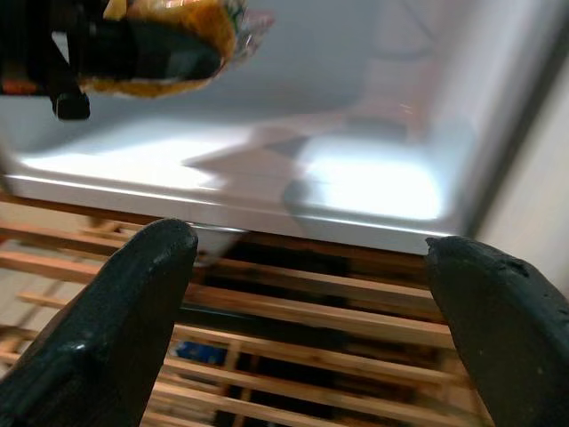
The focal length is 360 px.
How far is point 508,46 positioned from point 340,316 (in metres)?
0.201

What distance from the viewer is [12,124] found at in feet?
0.923

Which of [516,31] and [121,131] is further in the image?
[121,131]

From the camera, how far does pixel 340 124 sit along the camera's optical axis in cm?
37.5

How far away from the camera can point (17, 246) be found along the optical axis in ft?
0.970

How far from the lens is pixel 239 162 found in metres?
0.313

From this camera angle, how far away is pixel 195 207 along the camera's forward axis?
28.0cm

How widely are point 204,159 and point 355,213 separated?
0.138 metres

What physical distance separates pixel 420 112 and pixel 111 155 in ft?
0.997

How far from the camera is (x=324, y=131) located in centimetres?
36.1

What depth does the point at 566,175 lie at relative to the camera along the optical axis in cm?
16.2

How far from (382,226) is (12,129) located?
0.975 feet

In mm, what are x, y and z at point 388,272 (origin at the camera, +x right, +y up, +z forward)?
(79, -48, 274)

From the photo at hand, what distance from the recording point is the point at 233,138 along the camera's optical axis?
0.340 metres

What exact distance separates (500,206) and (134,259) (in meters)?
0.223

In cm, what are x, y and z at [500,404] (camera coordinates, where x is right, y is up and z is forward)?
(4.5, -4.0, 7.4)

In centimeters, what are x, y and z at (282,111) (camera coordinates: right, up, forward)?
(-0.3, 10.4, 37.9)

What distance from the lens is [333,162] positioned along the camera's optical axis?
1.049ft

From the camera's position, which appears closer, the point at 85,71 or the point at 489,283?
the point at 489,283

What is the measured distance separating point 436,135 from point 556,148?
163mm

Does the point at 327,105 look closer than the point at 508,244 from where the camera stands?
No

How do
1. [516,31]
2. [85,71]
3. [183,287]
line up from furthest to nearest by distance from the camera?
[516,31] > [85,71] > [183,287]

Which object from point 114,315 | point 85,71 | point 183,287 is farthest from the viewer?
point 85,71
